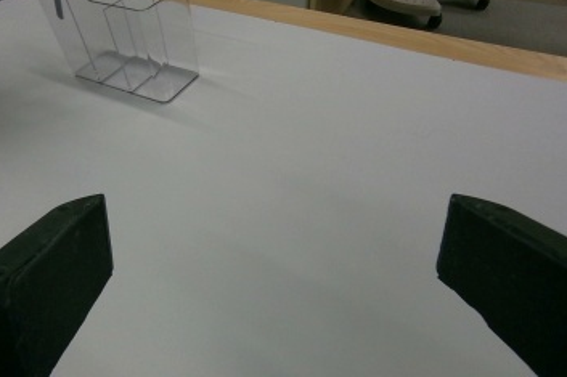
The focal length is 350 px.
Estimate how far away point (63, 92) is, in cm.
34.5
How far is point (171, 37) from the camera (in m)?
0.294
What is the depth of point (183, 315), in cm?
19.2
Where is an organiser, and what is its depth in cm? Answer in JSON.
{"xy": [122, 31], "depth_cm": 28.0}
